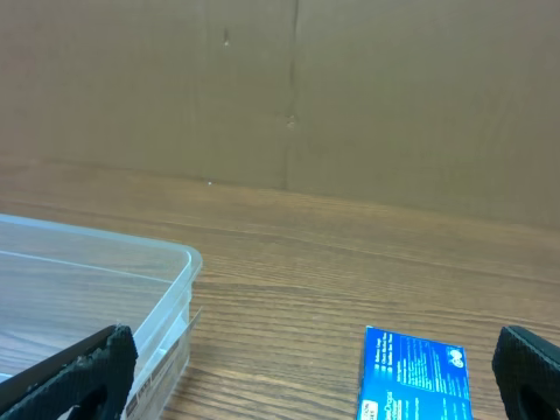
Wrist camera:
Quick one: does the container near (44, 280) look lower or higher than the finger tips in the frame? higher
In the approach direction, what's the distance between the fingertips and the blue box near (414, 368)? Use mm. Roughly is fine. 140
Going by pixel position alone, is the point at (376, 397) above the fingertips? no
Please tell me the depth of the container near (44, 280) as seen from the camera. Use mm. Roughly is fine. 319
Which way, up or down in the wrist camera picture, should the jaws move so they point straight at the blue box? down
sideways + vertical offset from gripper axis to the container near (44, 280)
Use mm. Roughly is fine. 226 to the left, 117 down
